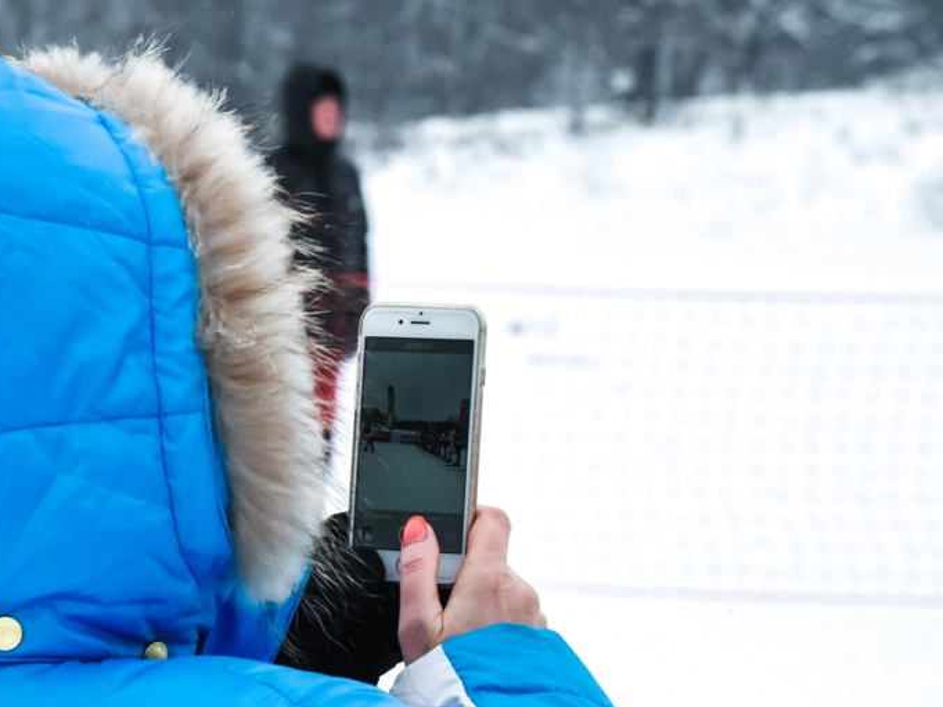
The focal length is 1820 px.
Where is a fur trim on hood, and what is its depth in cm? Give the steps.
Position in the image: (230, 302)
Endpoints: (150, 47), (298, 583)
Apparent size = sqrt((298 - 150)^2 + (583 - 47)^2) = 556 px
Physical size: about 28.4 cm
Distance from the camera = focal length * physical size / apparent size = 1820 * 28.4 / 556 = 93.0 cm
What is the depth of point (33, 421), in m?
0.863
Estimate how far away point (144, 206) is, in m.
0.890
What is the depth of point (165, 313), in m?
0.888
